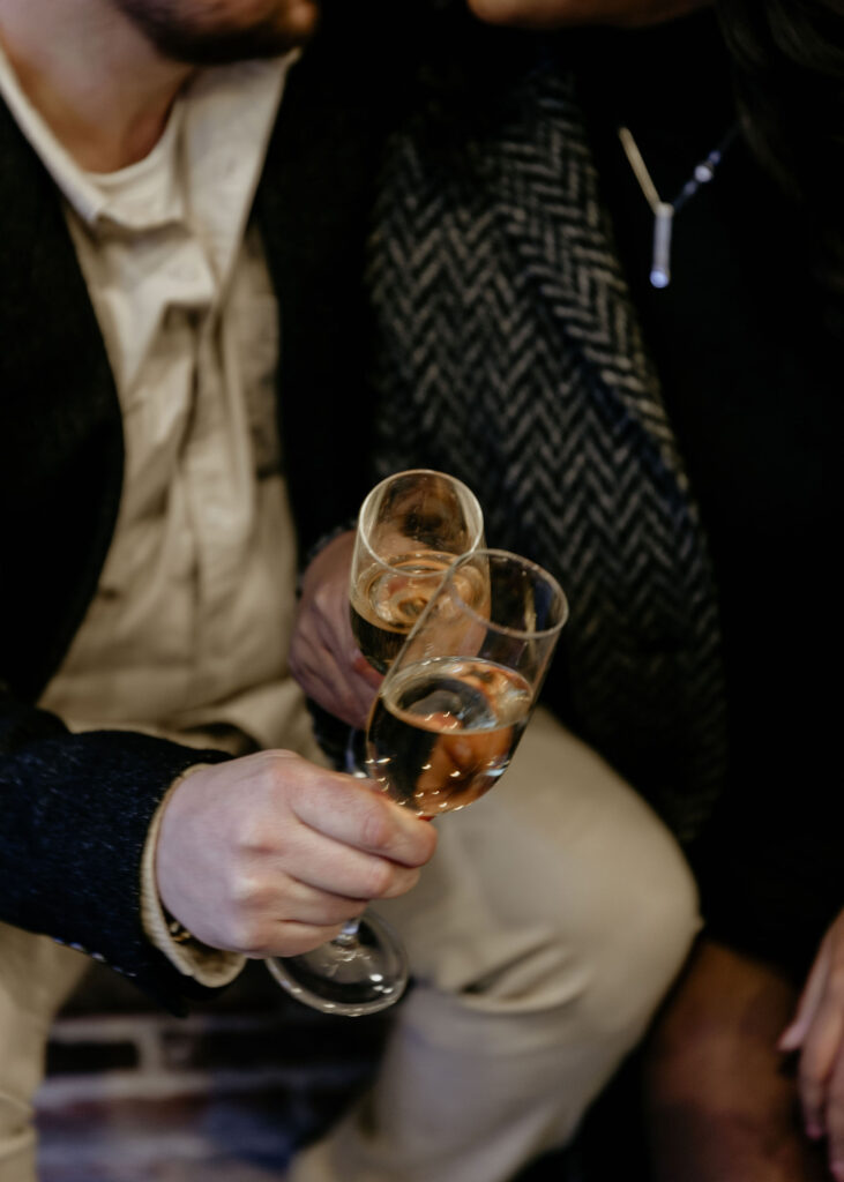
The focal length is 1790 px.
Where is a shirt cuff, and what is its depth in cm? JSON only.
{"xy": [169, 929], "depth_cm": 72.4}
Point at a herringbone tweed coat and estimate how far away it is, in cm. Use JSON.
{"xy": [551, 423], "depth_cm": 89.2}
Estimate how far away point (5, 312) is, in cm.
77.9
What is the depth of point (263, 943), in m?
0.686
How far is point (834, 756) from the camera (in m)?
0.954
